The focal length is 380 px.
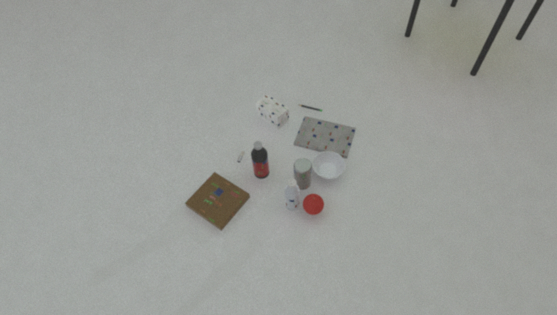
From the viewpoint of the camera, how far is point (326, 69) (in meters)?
1.789

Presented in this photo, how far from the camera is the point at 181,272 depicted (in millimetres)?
1250

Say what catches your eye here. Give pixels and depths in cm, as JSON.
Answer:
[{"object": "book", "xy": [324, 136], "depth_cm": 153.4}, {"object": "bowl", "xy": [328, 165], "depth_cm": 146.9}, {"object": "box", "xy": [217, 201], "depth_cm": 136.8}, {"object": "bottle", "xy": [260, 161], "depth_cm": 135.1}]

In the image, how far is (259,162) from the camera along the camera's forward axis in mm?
1357

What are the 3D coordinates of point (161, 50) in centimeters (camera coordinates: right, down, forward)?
(-59.7, -54.4, 191.6)

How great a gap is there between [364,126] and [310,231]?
534mm

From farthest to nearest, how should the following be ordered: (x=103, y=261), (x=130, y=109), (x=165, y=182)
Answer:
1. (x=130, y=109)
2. (x=165, y=182)
3. (x=103, y=261)

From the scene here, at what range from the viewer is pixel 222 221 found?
4.330 ft

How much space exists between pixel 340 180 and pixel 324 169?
7.6 cm

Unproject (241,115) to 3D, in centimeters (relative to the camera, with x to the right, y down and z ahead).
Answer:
(-16.2, -18.5, 164.2)

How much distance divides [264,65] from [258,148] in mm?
657

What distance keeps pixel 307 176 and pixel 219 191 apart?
0.328 metres

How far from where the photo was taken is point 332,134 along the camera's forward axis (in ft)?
5.053

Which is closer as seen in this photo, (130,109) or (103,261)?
(103,261)

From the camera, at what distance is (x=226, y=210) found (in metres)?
1.343

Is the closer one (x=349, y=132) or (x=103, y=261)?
(x=103, y=261)

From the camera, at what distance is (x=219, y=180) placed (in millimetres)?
1419

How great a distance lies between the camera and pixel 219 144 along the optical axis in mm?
1555
